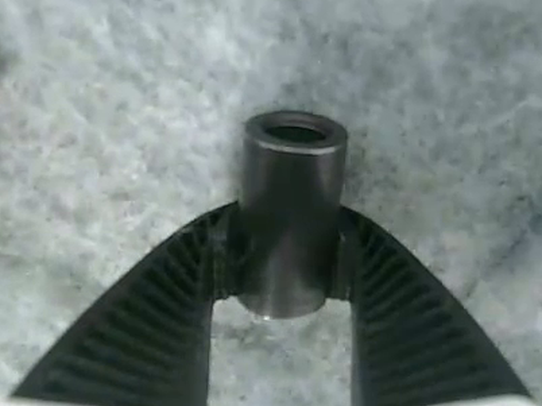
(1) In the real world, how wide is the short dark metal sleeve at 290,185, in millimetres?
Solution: 17 mm.
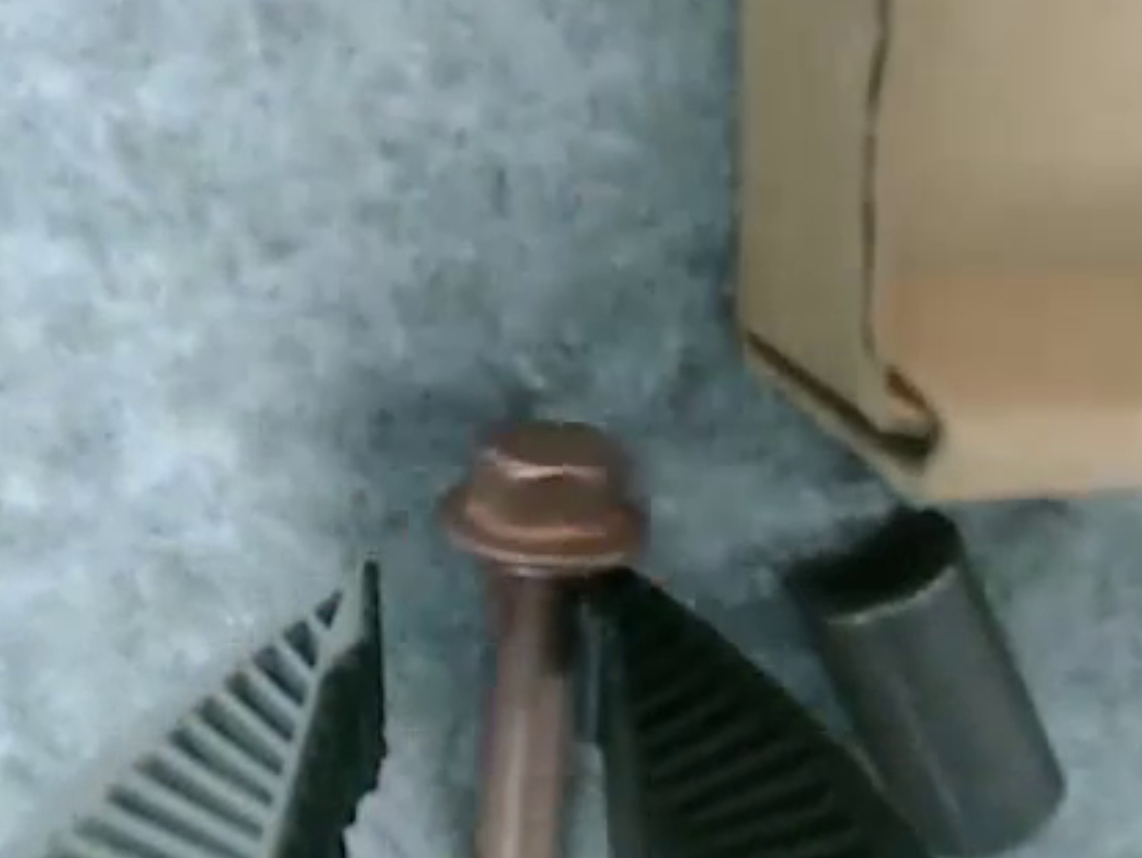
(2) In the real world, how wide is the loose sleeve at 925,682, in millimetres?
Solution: 17 mm.
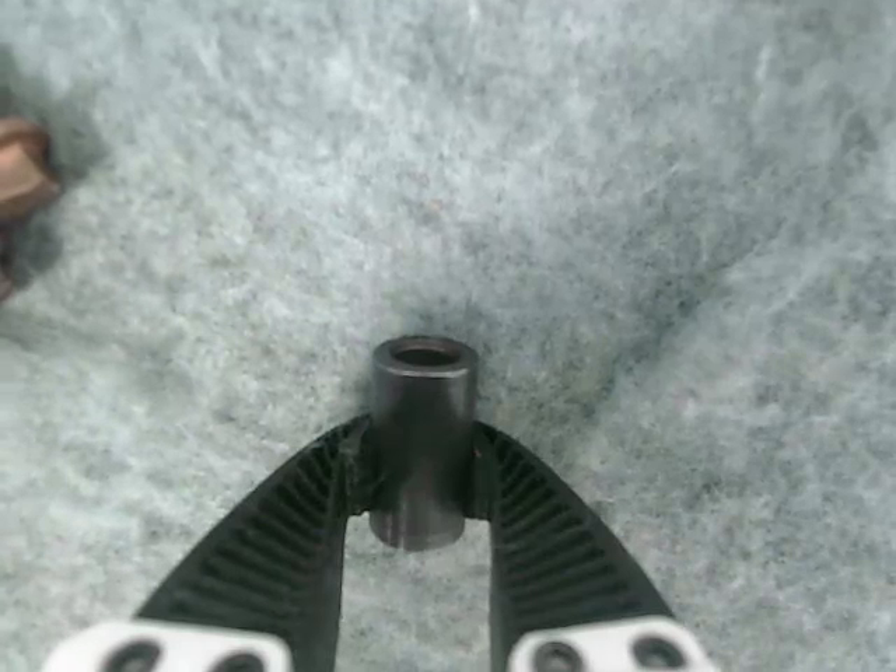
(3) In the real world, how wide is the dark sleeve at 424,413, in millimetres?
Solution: 16 mm.
